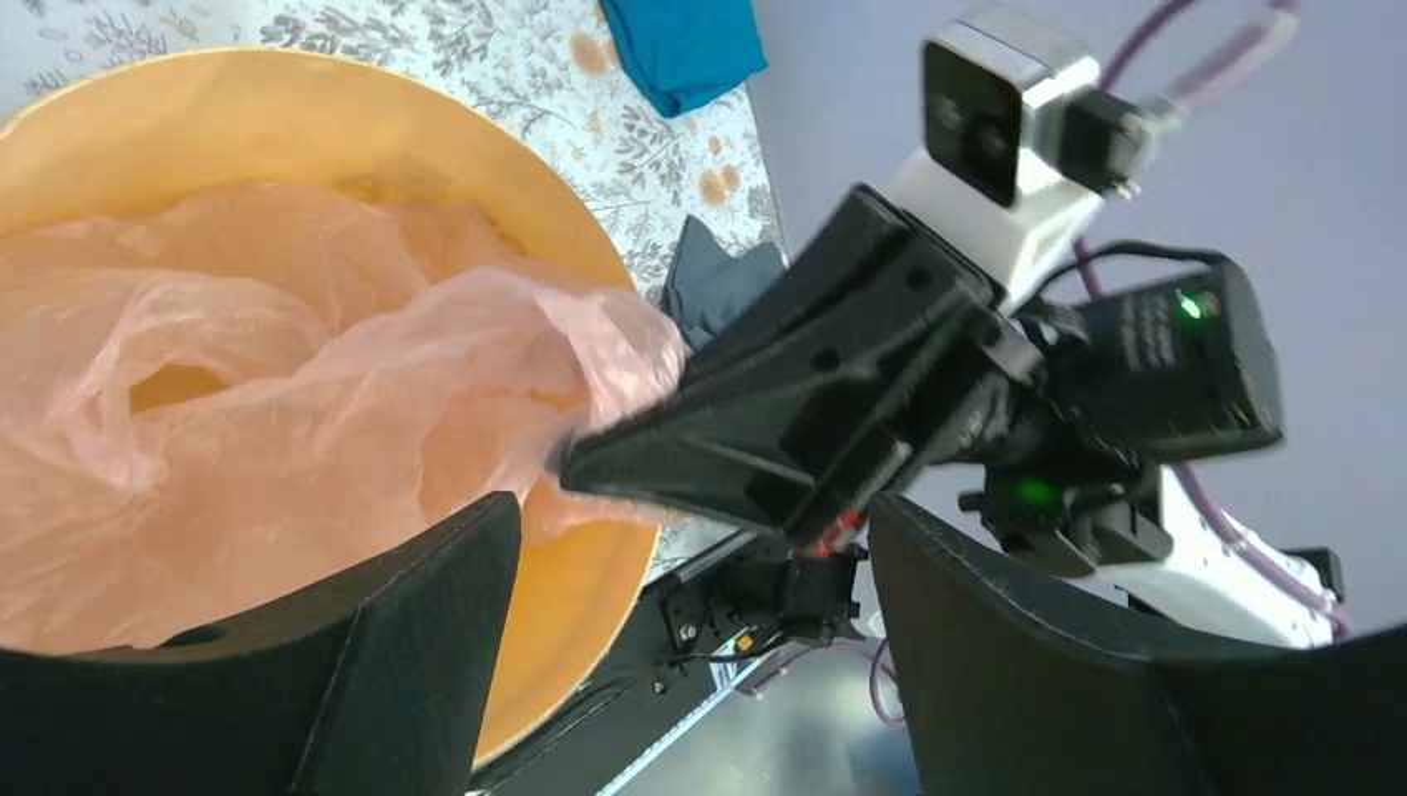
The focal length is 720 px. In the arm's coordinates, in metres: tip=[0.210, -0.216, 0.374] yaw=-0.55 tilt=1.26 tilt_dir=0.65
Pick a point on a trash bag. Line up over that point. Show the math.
Trash bag: pixel (221, 310)
Spot straight below the gripper: (204, 533)
Error right in the picture ≈ -0.057 m, ignoring height (the point only appears right of the landing spot because of the viewpoint)
Error up in the picture ≈ 0.059 m
Picture right, in the arm's axes = (cos(yaw), sin(yaw)) = (cos(-0.55), sin(-0.55)) = (0.853, -0.523)
Picture up, in the arm's axes = (-sin(yaw), cos(yaw)) = (0.523, 0.853)
Move = error right × picture right + error up × picture up = -0.057 × (0.853, -0.523) + 0.059 × (0.523, 0.853) = (-0.018, 0.080) m
New position = tip + move = (0.210, -0.216) + (-0.018, 0.080) = (0.192, -0.136) m
Length of the move = √((-0.018)² + 0.080²) = 0.082 m
Lined up already (within 0.02 m)? 0.082 ≥ 0.02, so no
